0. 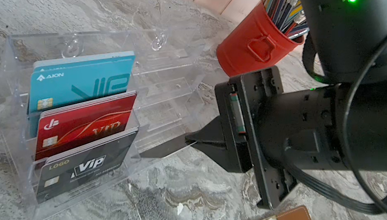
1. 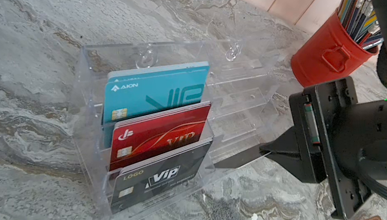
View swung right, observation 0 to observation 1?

No

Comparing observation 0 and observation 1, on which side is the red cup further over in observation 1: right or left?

Right

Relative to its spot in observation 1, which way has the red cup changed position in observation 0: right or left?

Left

